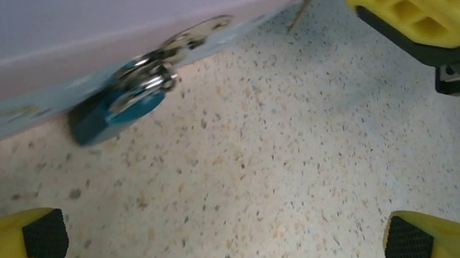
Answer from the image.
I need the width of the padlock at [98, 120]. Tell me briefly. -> About 1.3 cm across.
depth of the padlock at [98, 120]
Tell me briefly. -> Somewhere near 10.6 cm.
